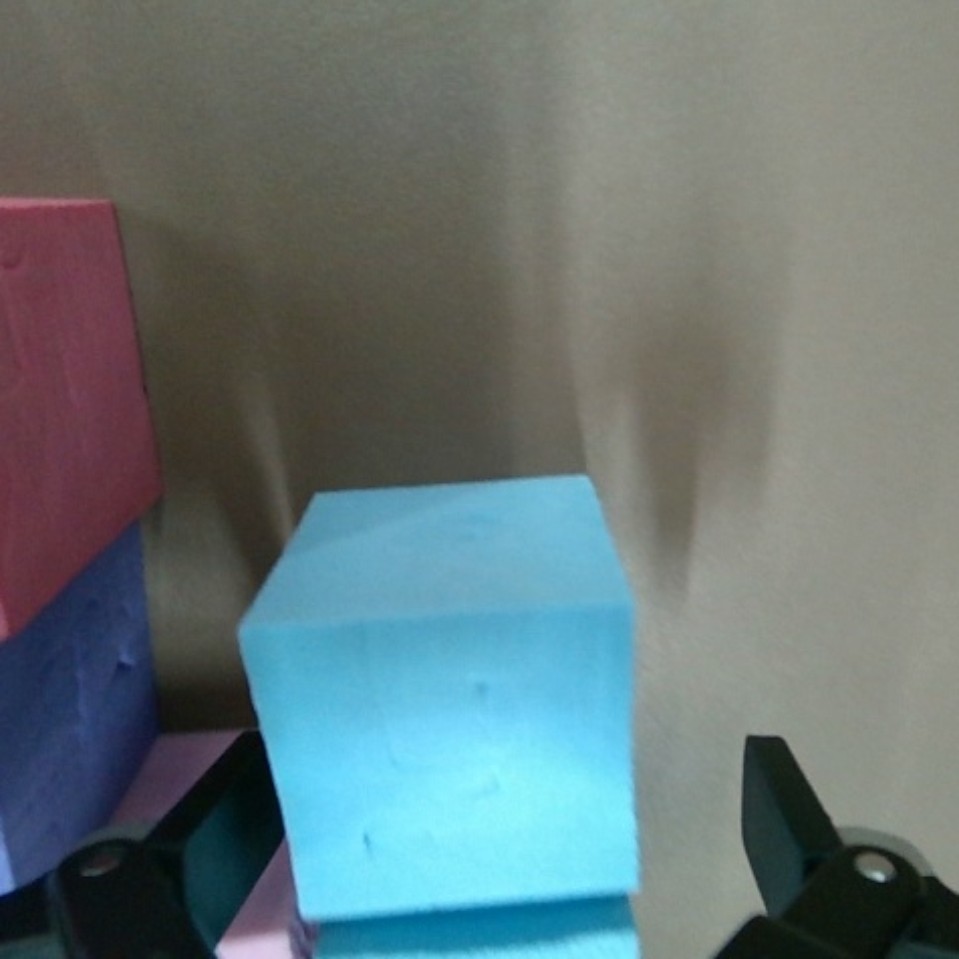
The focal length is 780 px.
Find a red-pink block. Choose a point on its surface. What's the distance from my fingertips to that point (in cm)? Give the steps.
Where the fingertips would meet: pixel (513, 779), depth ≈ 16.4 cm
Red-pink block: pixel (35, 456), depth ≈ 12.0 cm
Forward = object depth - fingertip depth = 12.0 - 16.4 = -4.4 cm
Right of the fingertips ≈ -7.2 cm
Down from the fingertips ≈ -6.7 cm
Total distance = sqrt(forward^2 + right^2 + down^2) = sqrt((-4.4)^2 + (-7.2)^2 + (-6.7)^2) = 10.8 cm
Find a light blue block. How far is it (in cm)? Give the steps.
Location: (563, 929)
Edges: (321, 928), (633, 928)
Size in the image = 633 - 321 = 312 px
Actual size ≈ 5.4 cm
Depth = focal length * actual size / size in the image = 780 * 5.4 / 312 = 13.5 cm
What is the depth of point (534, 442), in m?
0.169
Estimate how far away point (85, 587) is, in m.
0.145
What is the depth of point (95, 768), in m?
0.150
